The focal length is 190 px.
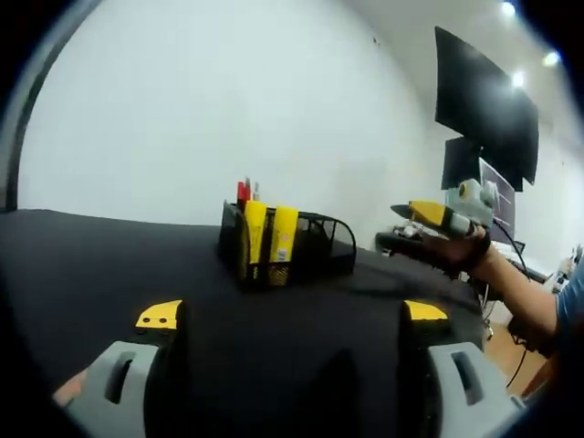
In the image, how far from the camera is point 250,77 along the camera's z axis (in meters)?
0.539

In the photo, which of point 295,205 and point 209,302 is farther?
point 295,205

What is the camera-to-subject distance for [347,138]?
0.890 m

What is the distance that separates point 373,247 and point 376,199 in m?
0.346

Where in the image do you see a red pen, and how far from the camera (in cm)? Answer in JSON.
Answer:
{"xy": [243, 190], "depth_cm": 27.3}

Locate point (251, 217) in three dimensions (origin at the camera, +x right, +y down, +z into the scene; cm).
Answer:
(-6.1, -0.2, 25.9)

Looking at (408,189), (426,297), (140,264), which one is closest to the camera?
(140,264)

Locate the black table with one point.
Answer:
(91, 265)

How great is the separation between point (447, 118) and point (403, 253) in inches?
39.62

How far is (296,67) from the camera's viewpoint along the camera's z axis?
63.7cm

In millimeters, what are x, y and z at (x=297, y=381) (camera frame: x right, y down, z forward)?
(1, 120, 105)

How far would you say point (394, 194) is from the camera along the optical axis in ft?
4.334

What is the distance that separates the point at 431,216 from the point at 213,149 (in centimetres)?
58.5

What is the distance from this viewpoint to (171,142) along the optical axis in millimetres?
446

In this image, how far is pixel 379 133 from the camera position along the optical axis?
1063 millimetres

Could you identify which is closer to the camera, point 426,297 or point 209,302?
point 209,302

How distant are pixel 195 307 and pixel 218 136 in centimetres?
52.9

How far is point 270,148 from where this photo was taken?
66.0 cm

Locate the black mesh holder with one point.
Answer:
(318, 263)

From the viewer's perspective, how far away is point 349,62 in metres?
0.811
